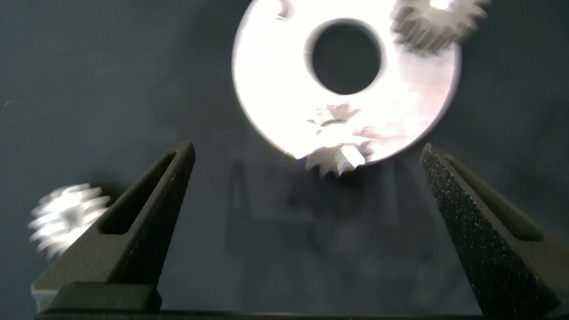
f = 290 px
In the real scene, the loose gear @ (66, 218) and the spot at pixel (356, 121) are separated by 186 millimeters, point to point.
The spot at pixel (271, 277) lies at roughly 184 millimeters from the camera.
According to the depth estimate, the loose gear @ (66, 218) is 173 millimeters from the camera.
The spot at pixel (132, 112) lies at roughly 196 millimeters from the camera.
